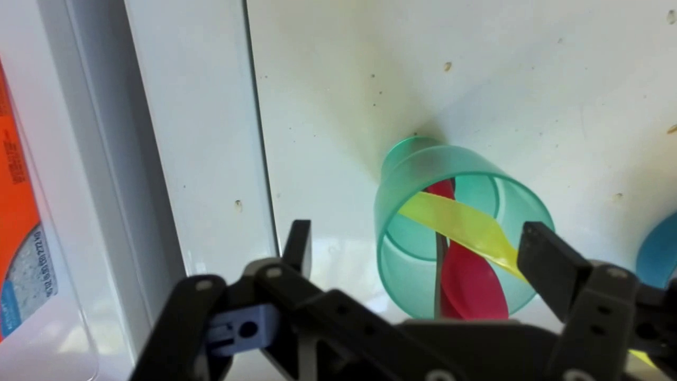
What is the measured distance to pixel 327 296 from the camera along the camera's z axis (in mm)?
96

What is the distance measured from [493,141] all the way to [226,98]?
0.215m

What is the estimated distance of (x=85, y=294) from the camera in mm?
361

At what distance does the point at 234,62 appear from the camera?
298 millimetres

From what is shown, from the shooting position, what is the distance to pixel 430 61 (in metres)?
0.293

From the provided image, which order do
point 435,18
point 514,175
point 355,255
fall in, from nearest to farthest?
point 435,18, point 514,175, point 355,255

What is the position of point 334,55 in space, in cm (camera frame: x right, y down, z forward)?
(-0.5, -10.3, 29.4)

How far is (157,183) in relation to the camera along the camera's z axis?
37.4cm

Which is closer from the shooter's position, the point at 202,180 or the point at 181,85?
the point at 181,85

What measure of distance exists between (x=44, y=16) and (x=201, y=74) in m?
0.120

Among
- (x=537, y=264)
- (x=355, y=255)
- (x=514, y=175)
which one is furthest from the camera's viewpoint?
(x=355, y=255)

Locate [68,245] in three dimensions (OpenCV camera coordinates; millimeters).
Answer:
(-242, 48, 345)

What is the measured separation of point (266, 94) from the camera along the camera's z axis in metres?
0.304

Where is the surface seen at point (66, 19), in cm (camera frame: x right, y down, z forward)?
(-21.8, -13.7, 30.8)

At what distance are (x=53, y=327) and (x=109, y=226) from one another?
0.121 m

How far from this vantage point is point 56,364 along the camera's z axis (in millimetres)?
387

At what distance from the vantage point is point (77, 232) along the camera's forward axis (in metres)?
0.341

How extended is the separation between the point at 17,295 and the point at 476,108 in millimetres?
398

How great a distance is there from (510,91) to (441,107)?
0.174 ft

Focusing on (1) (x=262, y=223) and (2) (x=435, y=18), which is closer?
(2) (x=435, y=18)

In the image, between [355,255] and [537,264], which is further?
[355,255]

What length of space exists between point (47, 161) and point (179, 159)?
109 mm

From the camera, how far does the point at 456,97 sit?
301 mm
